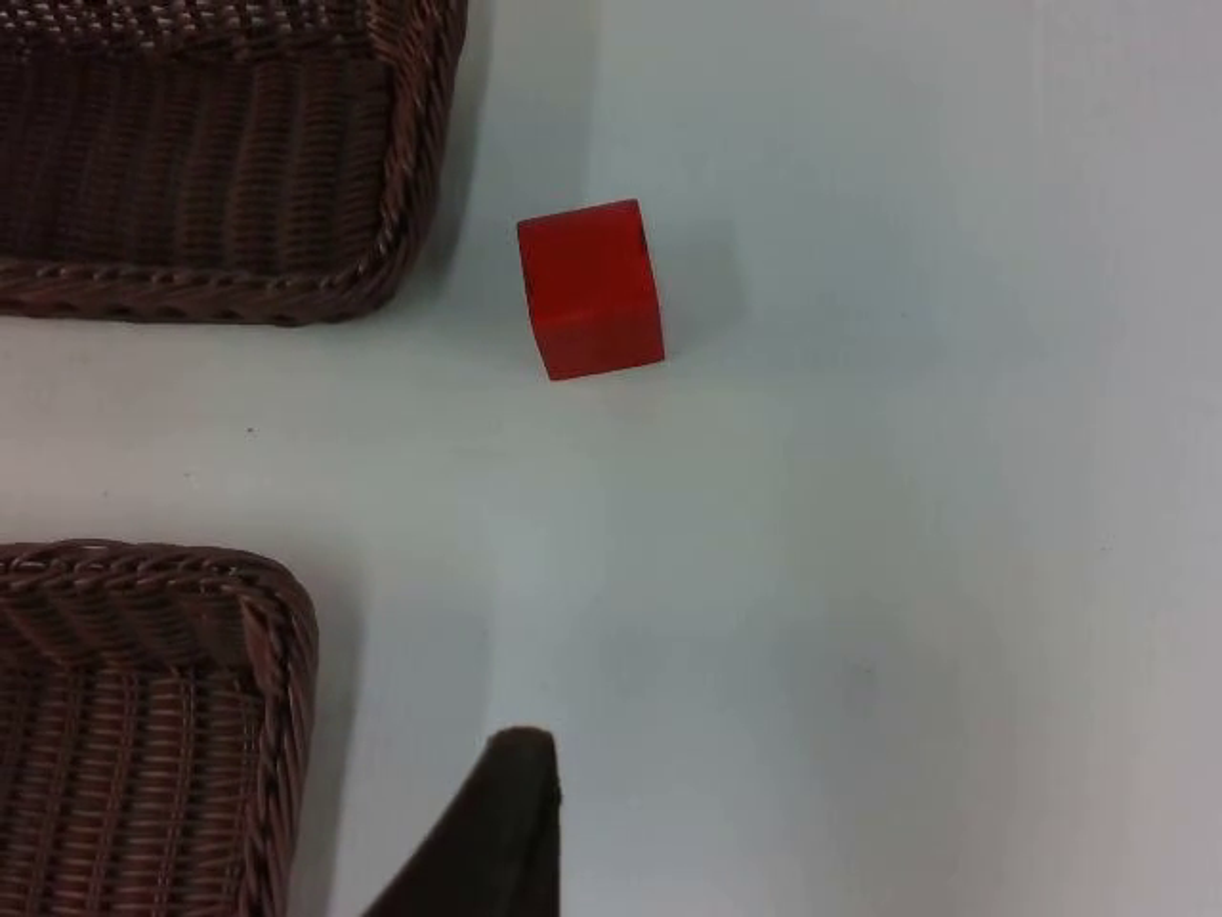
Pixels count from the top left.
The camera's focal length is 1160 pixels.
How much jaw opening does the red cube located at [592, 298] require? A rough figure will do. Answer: approximately 5 centimetres
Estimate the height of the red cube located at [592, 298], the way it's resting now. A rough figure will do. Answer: approximately 5 centimetres
